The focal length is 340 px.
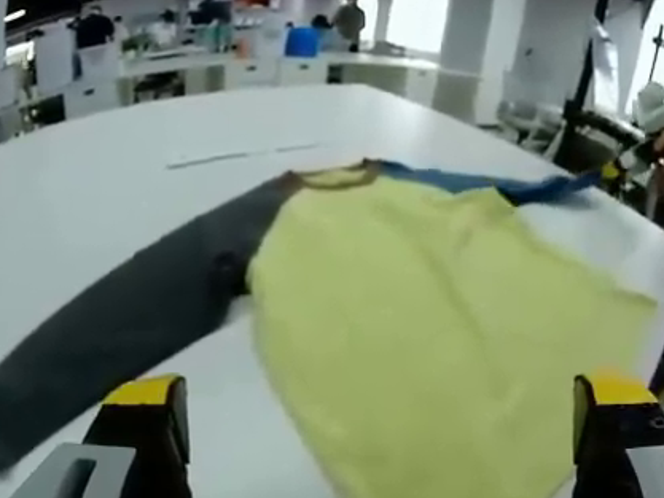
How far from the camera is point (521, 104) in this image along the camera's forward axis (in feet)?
9.052

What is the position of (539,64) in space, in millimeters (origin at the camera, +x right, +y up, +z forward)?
(2833, 2624, 3579)

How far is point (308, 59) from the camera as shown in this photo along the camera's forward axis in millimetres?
2248

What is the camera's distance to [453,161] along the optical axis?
1.799ft

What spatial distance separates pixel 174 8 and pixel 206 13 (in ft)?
2.208

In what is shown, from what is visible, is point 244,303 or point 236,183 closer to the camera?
point 244,303

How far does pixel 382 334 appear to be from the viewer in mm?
234

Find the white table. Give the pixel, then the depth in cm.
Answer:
(94,174), 43.6 cm

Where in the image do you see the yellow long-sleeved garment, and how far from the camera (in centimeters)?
(435, 339), 23.1 centimeters

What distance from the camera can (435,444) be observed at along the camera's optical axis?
16.5 centimetres

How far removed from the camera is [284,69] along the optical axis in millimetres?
2197

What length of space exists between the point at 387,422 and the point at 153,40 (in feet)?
19.947

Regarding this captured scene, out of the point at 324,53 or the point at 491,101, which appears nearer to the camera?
the point at 324,53

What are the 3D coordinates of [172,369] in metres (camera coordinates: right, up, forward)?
(-0.108, -0.080, 0.198)

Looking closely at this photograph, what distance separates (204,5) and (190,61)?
397.0 centimetres

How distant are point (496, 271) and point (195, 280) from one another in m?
0.275

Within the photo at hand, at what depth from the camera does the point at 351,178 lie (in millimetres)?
437

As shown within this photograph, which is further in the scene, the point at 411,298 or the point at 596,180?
the point at 596,180

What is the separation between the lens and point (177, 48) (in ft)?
14.278
